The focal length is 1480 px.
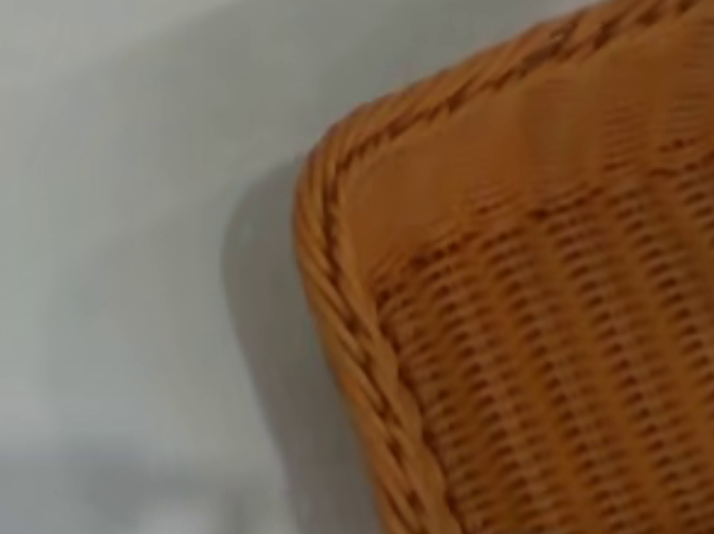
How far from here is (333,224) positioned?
14.72 inches

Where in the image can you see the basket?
(683, 321)

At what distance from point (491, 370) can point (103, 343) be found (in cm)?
11.8

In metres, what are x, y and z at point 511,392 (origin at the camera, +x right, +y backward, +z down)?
(0.047, -0.459, 0.039)

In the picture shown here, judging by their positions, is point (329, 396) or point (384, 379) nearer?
point (384, 379)

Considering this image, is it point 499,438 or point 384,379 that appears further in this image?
point 499,438

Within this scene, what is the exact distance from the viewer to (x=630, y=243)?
47.5cm

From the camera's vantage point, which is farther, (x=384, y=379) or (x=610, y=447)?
(x=610, y=447)

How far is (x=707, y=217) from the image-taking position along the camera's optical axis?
48.3 cm

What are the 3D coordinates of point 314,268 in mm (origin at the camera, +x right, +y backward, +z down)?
(-11, -373, 0)

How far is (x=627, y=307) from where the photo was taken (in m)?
0.47

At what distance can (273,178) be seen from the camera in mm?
457

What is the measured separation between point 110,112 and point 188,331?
0.234ft

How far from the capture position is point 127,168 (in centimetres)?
44.8

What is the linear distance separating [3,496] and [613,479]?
183 millimetres

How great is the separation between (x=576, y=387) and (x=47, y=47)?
0.19 metres

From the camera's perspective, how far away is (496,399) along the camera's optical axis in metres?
0.46

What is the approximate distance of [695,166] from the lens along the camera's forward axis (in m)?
0.49
